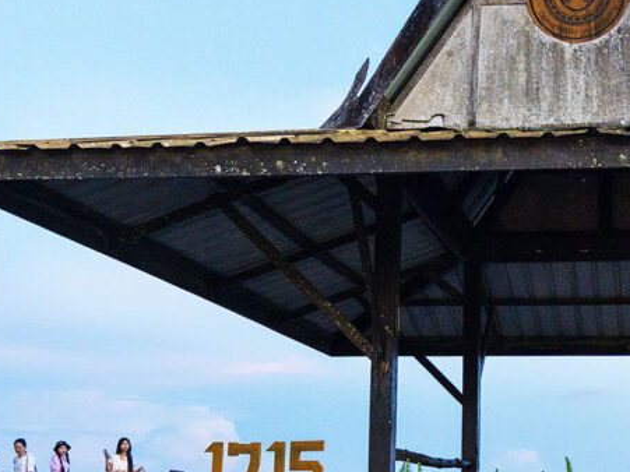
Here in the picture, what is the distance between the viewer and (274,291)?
46.1 ft

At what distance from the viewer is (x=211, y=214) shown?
37.1 ft

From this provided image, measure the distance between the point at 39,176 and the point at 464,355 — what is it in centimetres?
644

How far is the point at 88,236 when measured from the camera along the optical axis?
10.6m

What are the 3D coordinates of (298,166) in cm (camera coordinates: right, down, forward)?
(-12, -49, 889)

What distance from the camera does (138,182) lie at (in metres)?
10.2

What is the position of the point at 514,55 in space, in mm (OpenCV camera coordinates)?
(1761, -1598, 10904)

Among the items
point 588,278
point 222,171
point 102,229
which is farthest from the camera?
point 588,278

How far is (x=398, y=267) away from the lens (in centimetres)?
999

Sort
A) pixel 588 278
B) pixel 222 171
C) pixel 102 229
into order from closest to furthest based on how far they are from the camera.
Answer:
pixel 222 171 < pixel 102 229 < pixel 588 278

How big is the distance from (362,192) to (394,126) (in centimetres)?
108

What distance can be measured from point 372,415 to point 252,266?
3599mm

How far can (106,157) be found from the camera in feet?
29.9

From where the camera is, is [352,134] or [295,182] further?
[295,182]

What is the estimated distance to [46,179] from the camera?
9244 millimetres

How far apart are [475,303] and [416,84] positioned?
3.43 m

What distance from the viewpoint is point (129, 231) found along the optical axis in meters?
11.0

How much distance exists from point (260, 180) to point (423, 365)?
15.0 feet

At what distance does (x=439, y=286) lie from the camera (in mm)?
14729

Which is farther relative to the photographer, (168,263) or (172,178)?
(168,263)

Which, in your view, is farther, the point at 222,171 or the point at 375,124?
the point at 375,124

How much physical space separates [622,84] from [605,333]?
638cm

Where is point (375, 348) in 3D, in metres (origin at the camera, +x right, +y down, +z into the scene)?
(0.47, 0.87, 9.75)
